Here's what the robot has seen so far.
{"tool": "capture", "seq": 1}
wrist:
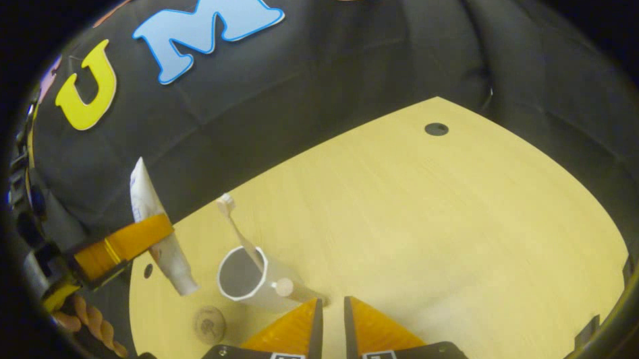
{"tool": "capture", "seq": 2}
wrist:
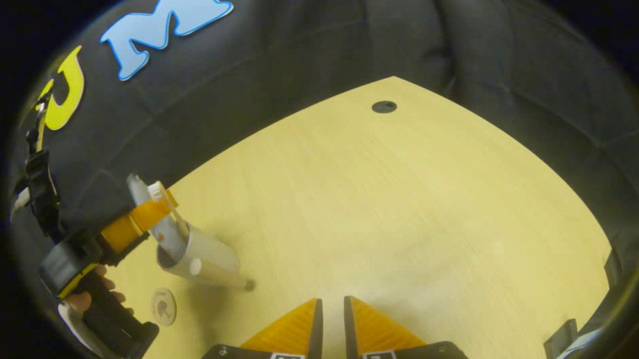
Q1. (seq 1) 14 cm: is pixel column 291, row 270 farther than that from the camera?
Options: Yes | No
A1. Yes

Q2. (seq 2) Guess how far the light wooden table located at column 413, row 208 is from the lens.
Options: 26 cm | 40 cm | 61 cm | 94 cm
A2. 26 cm

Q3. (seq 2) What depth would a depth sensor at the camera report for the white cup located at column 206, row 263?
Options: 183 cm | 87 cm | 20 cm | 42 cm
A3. 20 cm

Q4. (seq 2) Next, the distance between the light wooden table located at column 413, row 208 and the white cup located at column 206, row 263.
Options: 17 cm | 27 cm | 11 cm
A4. 27 cm

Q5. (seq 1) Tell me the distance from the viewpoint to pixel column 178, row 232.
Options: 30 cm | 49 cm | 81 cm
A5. 49 cm

